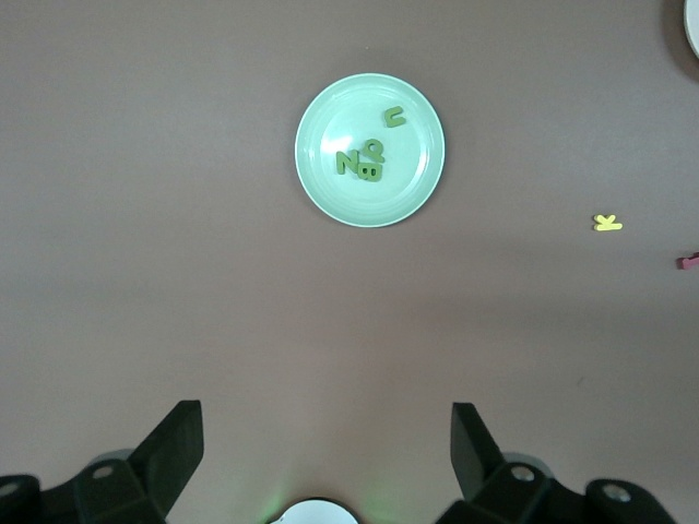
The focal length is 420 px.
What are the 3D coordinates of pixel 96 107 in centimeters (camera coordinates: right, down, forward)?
(-36.6, -22.7, 59.9)

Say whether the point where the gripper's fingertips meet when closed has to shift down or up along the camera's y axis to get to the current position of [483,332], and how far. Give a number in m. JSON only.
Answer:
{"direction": "down", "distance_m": 0.035}

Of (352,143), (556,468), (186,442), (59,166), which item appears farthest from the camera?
(556,468)

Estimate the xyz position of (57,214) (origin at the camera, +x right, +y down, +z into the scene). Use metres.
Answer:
(-0.447, -0.079, 0.634)

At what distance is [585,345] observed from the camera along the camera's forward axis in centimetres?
62.2

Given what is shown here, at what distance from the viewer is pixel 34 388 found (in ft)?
2.282

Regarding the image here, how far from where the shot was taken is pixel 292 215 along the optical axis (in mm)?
612

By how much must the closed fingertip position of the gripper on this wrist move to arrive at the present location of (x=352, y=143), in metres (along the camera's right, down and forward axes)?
(0.009, -0.231, 0.417)

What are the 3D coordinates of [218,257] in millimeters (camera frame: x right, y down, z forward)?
(-200, -14, 631)

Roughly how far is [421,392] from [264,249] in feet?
1.059

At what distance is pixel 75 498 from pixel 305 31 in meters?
0.593

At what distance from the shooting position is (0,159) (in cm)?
62.3

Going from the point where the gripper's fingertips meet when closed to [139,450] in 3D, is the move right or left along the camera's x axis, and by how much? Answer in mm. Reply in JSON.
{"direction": "left", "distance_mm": 49}

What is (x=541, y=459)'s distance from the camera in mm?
661

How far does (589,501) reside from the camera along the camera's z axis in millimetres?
97

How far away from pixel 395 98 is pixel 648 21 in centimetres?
33.1

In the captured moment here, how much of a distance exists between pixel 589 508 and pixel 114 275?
696 millimetres

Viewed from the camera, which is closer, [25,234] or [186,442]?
[186,442]

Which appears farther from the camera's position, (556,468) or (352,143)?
(556,468)

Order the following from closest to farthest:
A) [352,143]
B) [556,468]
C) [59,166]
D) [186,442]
[186,442], [352,143], [59,166], [556,468]

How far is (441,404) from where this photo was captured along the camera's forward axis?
0.654 m

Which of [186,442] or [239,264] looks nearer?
[186,442]

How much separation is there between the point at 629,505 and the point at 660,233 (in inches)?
24.52

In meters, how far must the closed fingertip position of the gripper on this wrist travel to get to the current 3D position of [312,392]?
0.521

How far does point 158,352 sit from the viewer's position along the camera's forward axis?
668 mm

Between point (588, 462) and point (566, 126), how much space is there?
51.1cm

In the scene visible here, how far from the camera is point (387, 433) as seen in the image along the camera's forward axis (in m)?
0.671
